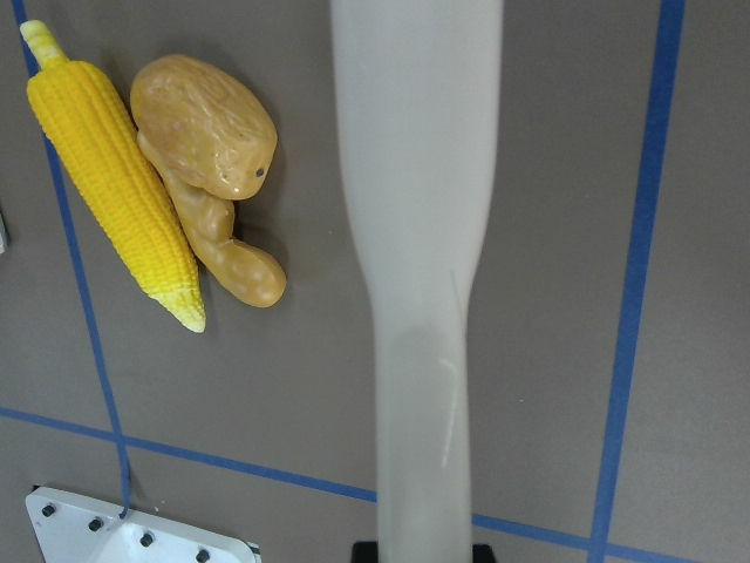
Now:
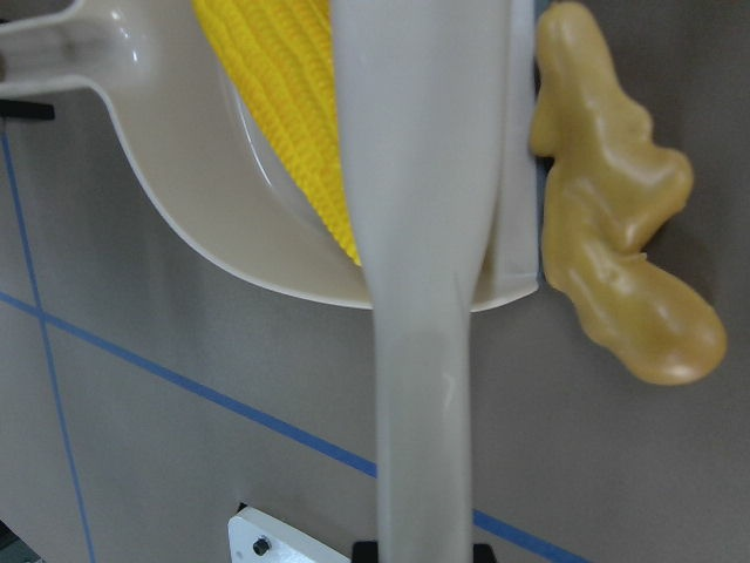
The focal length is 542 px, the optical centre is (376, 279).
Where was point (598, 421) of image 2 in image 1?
[198, 375]
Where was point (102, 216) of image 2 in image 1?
out of view
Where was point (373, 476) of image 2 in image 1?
[107, 440]
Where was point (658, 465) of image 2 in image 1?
[228, 393]
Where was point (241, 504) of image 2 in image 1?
[35, 486]
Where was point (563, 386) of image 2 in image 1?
[178, 359]
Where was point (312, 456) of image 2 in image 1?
[69, 437]
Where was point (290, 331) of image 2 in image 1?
[35, 354]
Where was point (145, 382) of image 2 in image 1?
out of view
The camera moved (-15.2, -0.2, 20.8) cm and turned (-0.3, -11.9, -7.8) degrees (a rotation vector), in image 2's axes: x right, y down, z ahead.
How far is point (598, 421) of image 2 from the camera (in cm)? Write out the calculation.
In image 1: (198, 375)
Lens distortion: small
Without the rotation = (198, 375) rotated by (0.3, 11.9, 7.8) degrees = (306, 351)
Parallax in x = 306 − 598 = -292 px
Pixels from centre = 306 − 376 = -70 px
Depth = (focal length × move right − pixels from centre × move ahead) ÷ parallax = (542 × (-15.2) − (-70) × 20.8) ÷ (-292) = (-8238.4 − (-1456)) ÷ (-292) = -6782.4 ÷ (-292) = 23.2 cm
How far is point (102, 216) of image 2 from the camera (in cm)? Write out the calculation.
In image 1: out of view, so can't triangulate
Estimated depth ≈ 40.1 cm
